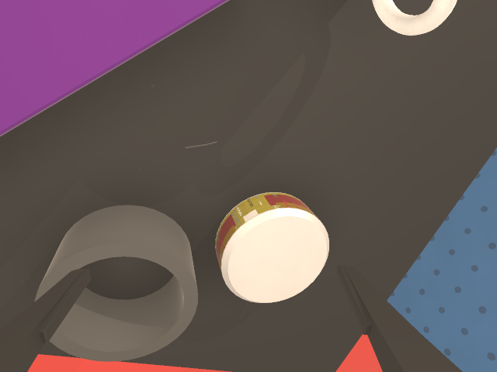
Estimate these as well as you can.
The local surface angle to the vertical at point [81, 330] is 0 deg.
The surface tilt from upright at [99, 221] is 0 deg.
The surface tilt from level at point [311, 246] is 0 deg.
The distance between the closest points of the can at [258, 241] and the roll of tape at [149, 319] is 0.019 meters.
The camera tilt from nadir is 28 deg.
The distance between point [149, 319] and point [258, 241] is 0.101 meters.
